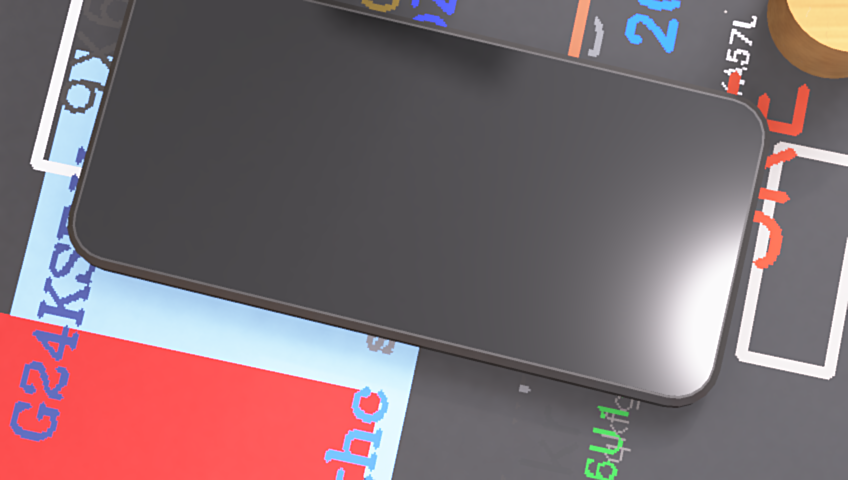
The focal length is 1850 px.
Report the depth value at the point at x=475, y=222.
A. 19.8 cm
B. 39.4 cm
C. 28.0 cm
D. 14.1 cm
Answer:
B. 39.4 cm
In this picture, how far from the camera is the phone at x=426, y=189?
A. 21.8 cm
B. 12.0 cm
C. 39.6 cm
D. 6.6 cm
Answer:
C. 39.6 cm
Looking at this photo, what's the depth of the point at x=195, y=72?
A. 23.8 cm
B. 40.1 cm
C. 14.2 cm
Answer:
B. 40.1 cm
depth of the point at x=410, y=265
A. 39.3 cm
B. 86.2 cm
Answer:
A. 39.3 cm
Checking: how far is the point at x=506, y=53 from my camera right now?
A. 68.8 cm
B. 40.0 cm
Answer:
B. 40.0 cm
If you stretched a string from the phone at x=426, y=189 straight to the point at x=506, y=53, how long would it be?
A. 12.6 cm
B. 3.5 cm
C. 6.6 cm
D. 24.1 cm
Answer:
B. 3.5 cm
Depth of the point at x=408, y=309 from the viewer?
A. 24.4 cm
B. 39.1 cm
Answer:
B. 39.1 cm
